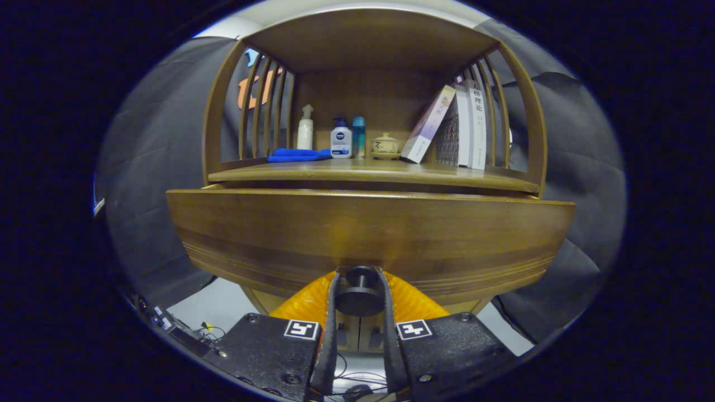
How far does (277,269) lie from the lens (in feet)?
0.54

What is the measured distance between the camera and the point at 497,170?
0.970 feet

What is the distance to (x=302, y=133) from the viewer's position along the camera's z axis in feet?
1.53

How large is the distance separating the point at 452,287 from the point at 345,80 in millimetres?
657

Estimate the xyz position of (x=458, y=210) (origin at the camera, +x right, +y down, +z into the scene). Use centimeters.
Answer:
(7.7, 0.7, 13.0)

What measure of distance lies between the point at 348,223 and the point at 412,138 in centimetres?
36.6

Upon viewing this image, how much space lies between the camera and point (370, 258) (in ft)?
0.49

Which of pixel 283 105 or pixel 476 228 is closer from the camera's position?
pixel 476 228

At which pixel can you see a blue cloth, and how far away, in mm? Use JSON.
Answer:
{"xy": [297, 154], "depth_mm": 398}

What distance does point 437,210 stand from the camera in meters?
0.13

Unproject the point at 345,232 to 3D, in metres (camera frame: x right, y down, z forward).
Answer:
(-0.014, 0.027, 0.142)

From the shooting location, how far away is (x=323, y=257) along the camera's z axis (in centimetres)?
15.2

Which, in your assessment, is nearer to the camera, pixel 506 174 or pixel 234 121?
pixel 506 174

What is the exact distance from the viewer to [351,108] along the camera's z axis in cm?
48.7

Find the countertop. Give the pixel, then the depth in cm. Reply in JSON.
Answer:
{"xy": [368, 171], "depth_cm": 18.9}

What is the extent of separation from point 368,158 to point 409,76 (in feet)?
1.22

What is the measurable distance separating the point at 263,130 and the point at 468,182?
46.8 centimetres

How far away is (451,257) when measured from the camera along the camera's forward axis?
146mm

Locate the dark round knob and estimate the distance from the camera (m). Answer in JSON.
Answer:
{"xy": [358, 294], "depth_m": 0.102}

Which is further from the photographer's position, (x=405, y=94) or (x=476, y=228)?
(x=405, y=94)
